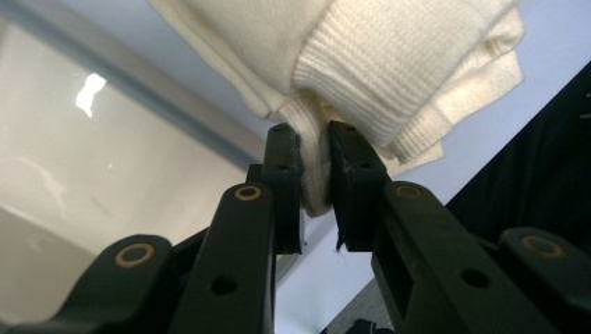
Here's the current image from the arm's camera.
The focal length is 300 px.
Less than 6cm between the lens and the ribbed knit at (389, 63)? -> nope
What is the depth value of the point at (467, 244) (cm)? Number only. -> 6.1
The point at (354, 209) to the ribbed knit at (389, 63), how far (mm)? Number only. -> 41
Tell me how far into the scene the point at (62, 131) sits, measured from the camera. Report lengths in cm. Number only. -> 23.5
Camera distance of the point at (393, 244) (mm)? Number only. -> 77
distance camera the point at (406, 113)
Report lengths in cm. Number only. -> 8.9
